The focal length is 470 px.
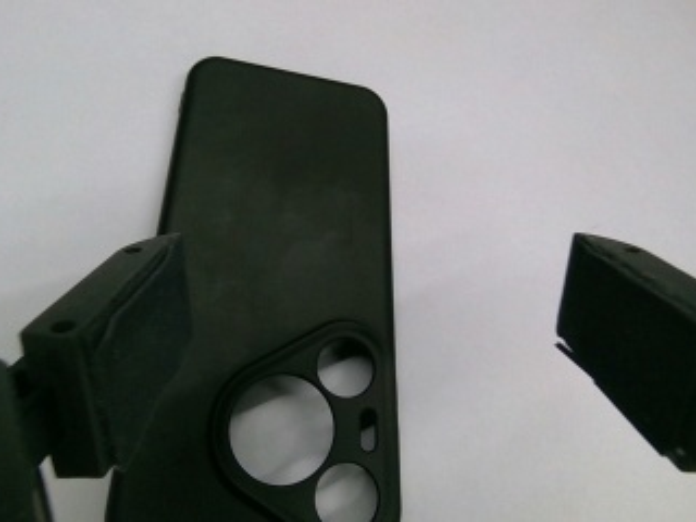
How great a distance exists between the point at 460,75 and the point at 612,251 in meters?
0.160

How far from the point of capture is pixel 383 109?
0.629 feet

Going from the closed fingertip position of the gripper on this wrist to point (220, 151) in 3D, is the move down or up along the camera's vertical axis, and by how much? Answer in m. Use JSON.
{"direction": "up", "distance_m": 0.040}

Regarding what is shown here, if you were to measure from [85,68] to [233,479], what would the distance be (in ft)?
0.493

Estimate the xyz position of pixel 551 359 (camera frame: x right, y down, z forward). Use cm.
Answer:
(7.7, 3.7, 17.8)

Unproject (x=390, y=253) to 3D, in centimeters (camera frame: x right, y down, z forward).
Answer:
(1.5, -0.3, 16.8)

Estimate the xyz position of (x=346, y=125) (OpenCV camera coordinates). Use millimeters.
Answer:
(0, -53, 183)

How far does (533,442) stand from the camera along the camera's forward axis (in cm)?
16.3

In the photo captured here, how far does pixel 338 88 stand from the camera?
18.8cm

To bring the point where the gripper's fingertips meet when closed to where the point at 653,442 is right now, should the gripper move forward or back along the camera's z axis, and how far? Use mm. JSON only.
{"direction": "back", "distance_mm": 35}

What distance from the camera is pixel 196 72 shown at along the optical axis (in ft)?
0.565

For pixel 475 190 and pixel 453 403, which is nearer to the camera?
pixel 453 403

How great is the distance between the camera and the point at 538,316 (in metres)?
0.184

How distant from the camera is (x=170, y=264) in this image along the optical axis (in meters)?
0.092

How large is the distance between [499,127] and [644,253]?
0.471 feet

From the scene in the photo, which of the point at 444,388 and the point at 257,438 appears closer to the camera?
the point at 257,438

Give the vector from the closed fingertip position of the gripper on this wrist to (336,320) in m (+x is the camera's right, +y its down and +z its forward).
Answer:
(-0.013, 0.017, 0.038)

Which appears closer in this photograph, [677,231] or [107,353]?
[107,353]

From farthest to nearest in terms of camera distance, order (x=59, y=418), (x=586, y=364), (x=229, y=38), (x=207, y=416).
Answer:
(x=229, y=38)
(x=207, y=416)
(x=586, y=364)
(x=59, y=418)

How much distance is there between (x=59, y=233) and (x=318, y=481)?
0.353 ft

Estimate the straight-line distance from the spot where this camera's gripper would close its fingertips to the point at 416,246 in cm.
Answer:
7.1

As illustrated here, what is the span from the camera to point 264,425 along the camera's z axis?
5.55 inches

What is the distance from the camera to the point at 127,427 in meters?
0.075

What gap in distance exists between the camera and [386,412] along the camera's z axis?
0.142 metres

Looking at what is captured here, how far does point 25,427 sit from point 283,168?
121 millimetres

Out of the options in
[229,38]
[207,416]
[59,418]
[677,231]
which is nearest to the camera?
[59,418]

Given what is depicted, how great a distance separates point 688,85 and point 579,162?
11.7 centimetres
